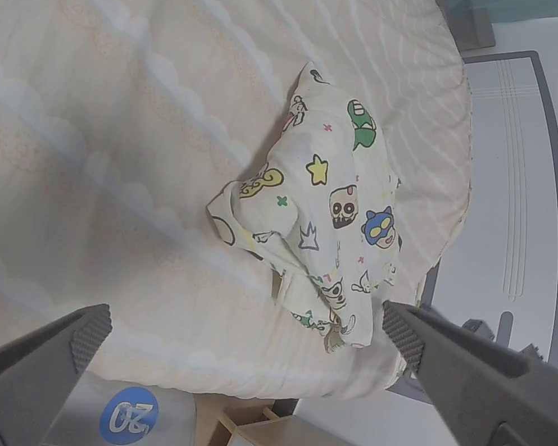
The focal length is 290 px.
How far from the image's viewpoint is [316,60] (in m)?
0.285

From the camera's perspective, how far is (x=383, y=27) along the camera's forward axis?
0.439m

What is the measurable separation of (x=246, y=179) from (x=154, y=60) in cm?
11.2

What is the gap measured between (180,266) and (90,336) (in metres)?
0.113

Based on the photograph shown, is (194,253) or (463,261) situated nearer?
(194,253)

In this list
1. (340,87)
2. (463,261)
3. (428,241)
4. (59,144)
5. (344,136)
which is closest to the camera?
(59,144)

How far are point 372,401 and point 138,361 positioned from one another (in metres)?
0.927

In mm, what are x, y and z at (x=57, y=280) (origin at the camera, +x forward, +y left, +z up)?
(130, 116, -35)

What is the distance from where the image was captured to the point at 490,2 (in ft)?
3.666

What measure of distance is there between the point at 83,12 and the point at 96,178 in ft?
0.312

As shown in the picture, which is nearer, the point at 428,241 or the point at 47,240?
the point at 47,240

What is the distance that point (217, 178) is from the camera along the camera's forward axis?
0.672ft

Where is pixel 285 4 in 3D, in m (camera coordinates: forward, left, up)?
(0.238, -0.011, 0.214)

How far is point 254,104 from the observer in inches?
8.84

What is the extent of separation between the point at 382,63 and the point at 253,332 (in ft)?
1.520

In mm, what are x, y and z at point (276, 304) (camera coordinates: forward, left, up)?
(282, 2, -79)

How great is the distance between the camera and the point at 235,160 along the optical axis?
0.216m

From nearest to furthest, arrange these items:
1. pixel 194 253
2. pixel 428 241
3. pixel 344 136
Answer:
pixel 194 253
pixel 344 136
pixel 428 241

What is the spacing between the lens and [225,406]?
89.6cm

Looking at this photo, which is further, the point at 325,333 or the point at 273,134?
the point at 325,333

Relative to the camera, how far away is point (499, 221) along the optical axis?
0.885 m

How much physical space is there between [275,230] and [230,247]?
44 mm

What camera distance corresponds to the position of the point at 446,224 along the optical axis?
701 millimetres
